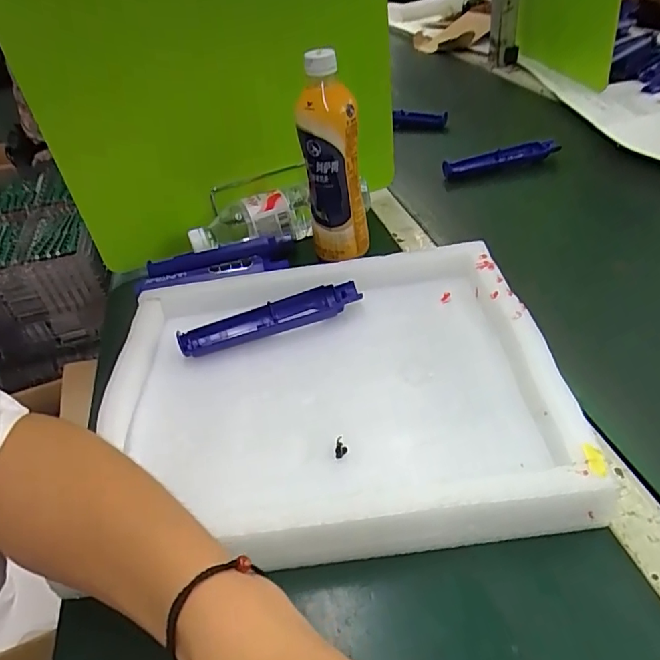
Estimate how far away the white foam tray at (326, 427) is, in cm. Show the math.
Endpoints: (102, 438), (560, 372)
True size ≈ 38.0 cm
Apparent size = √((560 − 102)² + (438 − 372)²) = 463 px
Focal length ≈ 510 px
Distance = focal length × true size ÷ apparent size = 510 × 38.0 ÷ 463 = 41.9 cm
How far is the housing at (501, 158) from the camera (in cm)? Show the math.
Endpoints: (442, 171), (560, 145)
True size ≈ 17.8 cm
Apparent size = √((560 − 442)² + (171 − 145)²) = 121 px
Distance = focal length × true size ÷ apparent size = 510 × 17.8 ÷ 121 = 75.0 cm
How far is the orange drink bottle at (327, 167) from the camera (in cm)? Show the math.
Endpoints: (319, 47), (339, 260)
True size ≈ 22.6 cm
Apparent size = √((339 − 319)² + (260 − 47)²) = 214 px
Distance = focal length × true size ÷ apparent size = 510 × 22.6 ÷ 214 = 53.9 cm
